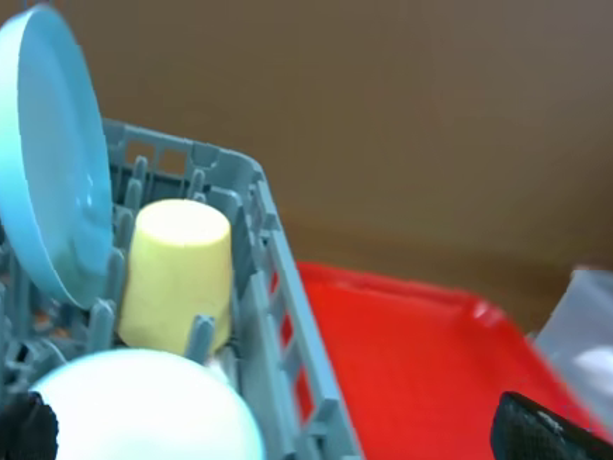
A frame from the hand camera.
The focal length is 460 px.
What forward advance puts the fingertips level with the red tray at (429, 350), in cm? The red tray at (429, 350) is 28.8cm ahead.
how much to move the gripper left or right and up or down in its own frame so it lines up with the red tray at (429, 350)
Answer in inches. It's 6.0in right and 8.2in down.
